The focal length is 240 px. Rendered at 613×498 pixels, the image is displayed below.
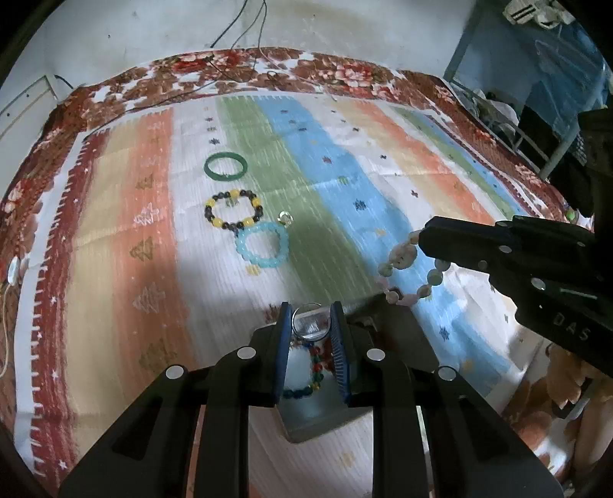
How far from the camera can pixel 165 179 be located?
0.32 metres

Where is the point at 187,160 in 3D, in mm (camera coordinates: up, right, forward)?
(162, -216, 350)

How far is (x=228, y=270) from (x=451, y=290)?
1.007 feet

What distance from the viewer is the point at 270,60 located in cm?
68.9

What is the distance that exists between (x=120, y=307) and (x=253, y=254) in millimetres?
177

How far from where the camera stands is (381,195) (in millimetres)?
390

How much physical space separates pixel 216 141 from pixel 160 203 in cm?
18.2

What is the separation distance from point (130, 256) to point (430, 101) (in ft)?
4.25

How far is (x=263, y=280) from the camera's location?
0.854 ft

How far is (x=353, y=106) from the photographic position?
2.086 feet

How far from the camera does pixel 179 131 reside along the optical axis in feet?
1.31

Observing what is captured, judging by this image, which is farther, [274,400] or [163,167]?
[163,167]

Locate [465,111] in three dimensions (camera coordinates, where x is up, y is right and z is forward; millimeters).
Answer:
(738, 807, 860)

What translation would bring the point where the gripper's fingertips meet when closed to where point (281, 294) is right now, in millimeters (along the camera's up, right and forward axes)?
(-11, -32, 126)

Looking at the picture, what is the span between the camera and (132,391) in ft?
0.49

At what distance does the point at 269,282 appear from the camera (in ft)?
0.86

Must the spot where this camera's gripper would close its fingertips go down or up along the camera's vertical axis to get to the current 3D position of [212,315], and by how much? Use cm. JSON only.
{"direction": "down", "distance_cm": 2.9}

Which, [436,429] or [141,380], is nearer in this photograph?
[436,429]

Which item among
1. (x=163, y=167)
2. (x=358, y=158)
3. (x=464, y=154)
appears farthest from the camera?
(x=464, y=154)

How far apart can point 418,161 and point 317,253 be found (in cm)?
40.4

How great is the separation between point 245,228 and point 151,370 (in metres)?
0.20

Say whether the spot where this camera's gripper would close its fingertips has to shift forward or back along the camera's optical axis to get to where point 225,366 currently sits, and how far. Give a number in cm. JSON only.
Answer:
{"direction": "back", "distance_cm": 6.2}

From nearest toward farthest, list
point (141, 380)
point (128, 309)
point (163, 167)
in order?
point (141, 380) < point (128, 309) < point (163, 167)

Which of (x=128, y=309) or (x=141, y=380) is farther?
(x=128, y=309)

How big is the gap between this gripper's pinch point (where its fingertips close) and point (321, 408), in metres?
0.13

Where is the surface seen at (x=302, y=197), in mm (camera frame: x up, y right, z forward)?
(84, -11, 350)

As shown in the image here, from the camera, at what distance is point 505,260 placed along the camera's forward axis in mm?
84
